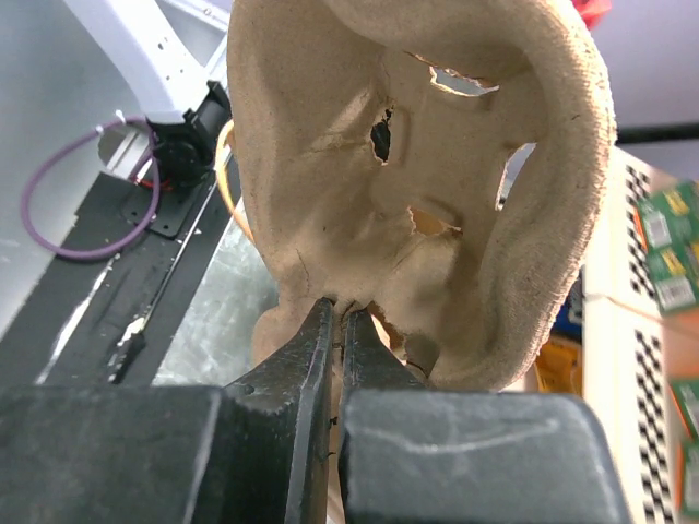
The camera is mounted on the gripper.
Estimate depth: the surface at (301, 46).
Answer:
The surface at (301, 46) sits about 11.1 cm away.
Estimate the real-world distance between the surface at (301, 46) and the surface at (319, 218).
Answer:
Close to 5.2 cm.
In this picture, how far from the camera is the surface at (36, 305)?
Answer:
It's 46.3 cm away.
